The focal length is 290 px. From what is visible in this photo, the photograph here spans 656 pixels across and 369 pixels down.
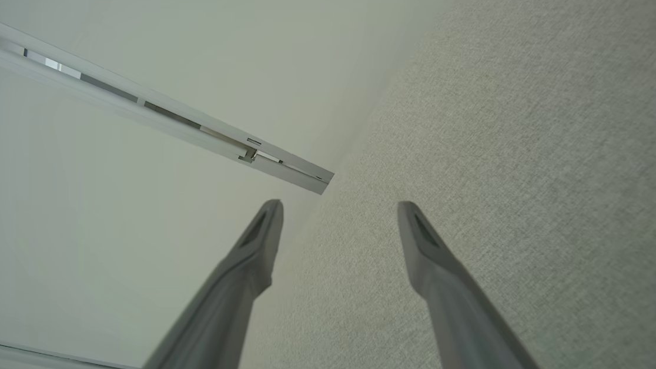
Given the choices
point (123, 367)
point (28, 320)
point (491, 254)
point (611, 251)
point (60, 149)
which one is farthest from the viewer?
point (123, 367)

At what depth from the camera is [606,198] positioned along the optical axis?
13.0 centimetres

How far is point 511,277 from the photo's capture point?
15.5cm

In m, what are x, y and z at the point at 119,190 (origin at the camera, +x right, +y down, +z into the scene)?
(-0.534, 0.015, 0.733)

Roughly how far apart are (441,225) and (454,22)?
0.243m

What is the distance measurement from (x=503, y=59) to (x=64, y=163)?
2.958 feet

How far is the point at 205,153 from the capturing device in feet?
2.380

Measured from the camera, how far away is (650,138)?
0.404 ft

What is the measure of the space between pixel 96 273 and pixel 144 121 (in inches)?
20.02

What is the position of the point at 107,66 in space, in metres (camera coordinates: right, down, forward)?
(-0.474, -0.255, 0.610)

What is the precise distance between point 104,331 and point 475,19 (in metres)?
1.298

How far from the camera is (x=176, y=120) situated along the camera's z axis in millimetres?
688

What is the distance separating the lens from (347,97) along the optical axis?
709 mm

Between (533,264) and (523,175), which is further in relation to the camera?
(523,175)

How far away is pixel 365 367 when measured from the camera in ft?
0.732

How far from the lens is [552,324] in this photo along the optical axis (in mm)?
132

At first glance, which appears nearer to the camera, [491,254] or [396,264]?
[491,254]

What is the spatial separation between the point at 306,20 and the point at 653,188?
646 mm

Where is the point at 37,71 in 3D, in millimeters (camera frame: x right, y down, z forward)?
(-615, -239, 587)

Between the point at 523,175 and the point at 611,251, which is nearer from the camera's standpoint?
the point at 611,251

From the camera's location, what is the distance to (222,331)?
64mm

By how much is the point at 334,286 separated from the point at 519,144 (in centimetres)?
21.7

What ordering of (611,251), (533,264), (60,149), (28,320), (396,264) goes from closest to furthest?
(611,251) → (533,264) → (396,264) → (60,149) → (28,320)
